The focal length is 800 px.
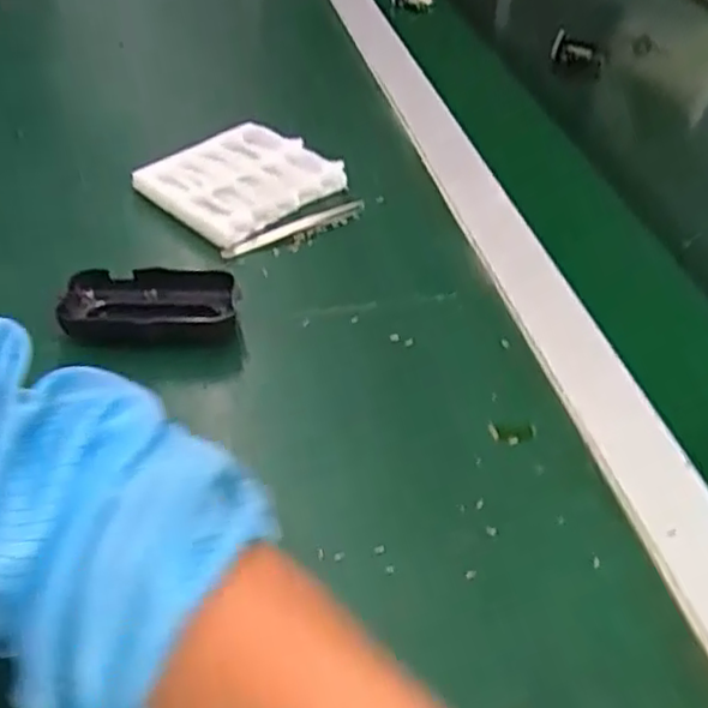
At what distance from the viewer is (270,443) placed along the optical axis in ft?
1.48

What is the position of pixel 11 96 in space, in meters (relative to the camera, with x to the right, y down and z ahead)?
(-0.469, -0.352, 1.047)

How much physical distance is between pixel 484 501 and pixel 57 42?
828mm

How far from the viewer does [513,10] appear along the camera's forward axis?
56.88 inches

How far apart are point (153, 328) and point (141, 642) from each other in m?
0.27

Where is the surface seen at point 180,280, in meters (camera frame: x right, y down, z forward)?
(-0.113, -0.048, 0.507)

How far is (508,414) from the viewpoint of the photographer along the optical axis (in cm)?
46.7

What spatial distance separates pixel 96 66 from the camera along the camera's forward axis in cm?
98.0

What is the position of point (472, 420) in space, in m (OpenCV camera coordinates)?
(0.067, 0.038, 0.462)

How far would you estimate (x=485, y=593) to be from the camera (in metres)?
0.39

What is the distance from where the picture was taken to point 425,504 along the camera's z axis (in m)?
0.42

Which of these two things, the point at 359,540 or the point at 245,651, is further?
the point at 359,540

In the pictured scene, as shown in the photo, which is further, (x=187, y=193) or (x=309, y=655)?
(x=187, y=193)

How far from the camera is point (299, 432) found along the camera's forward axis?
0.46 metres

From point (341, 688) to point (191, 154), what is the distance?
48.5cm

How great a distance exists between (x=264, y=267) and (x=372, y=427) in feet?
0.52

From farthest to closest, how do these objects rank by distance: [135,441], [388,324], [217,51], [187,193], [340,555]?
[217,51] > [187,193] > [388,324] > [340,555] > [135,441]

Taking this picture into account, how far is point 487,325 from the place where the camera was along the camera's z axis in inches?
20.09

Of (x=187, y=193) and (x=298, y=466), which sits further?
(x=187, y=193)

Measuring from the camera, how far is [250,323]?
1.670 ft

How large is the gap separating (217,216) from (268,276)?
0.07 m

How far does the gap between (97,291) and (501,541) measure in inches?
11.43

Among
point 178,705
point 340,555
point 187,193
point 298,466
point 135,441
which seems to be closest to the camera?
point 178,705
